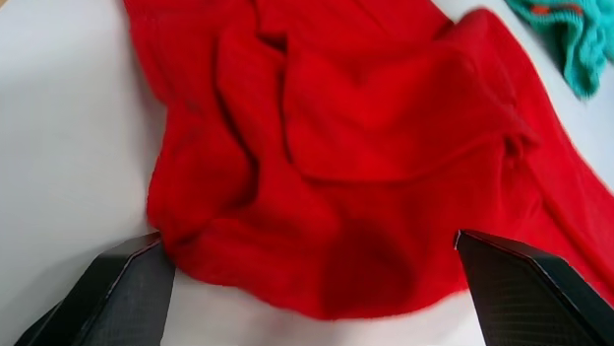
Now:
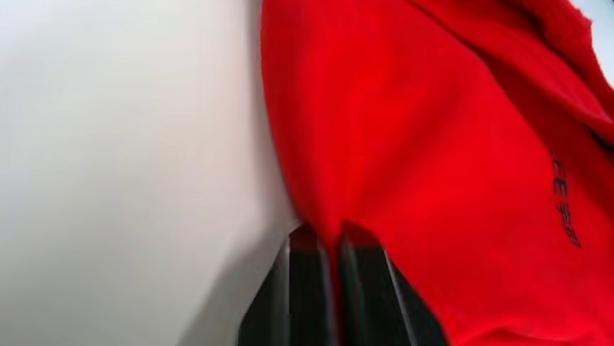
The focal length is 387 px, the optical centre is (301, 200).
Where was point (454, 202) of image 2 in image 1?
[519, 199]
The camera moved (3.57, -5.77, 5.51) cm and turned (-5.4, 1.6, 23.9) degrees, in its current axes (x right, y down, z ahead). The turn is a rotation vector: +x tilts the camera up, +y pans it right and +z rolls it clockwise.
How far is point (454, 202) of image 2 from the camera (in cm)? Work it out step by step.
In image 1: (519, 199)
Lens distortion: small
With the camera's turn undone = (519, 199) rotated by (5.4, -1.6, -23.9) degrees = (482, 77)
Disparity in y = 77 - 202 = -125 px
Pixels from centre = 77 - 200 = -123 px
Depth = (focal length × move down - pixels from centre × move ahead) / disparity = (387 × (-5.77) - (-123) × 5.51) / (-125) = (-2232.99 - (-677.73)) / (-125) = -1555.26 / (-125) = 12.4 cm
